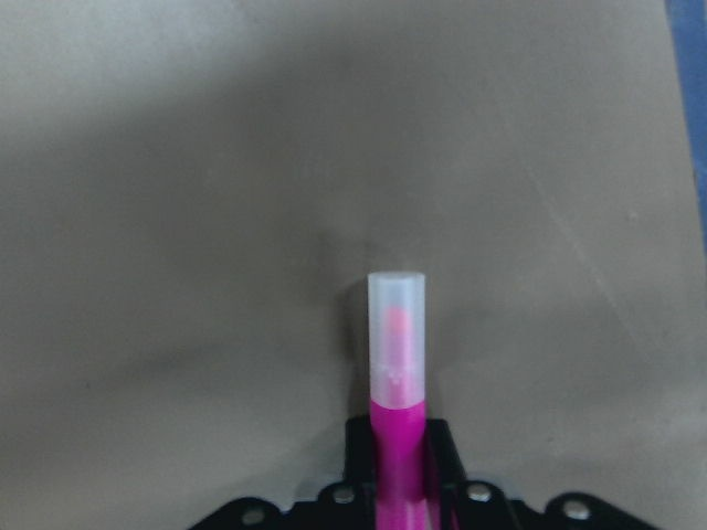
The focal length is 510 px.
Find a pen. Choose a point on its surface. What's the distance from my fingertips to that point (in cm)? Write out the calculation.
Where the fingertips would meet: pixel (396, 450), depth ≈ 16.0 cm
Pen: pixel (396, 293), depth ≈ 13.5 cm
Ahead = object depth - fingertip depth = 13.5 - 16.0 = -2.5 cm
Right of the fingertips ≈ -0.2 cm
Down from the fingertips ≈ -5.1 cm
Distance = √(ahead² + right² + down²) = √((-2.5)² + (-0.2)² + (-5.1)²) = 5.7 cm
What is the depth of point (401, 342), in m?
0.136
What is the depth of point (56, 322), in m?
0.149
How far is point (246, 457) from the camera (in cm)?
15.6
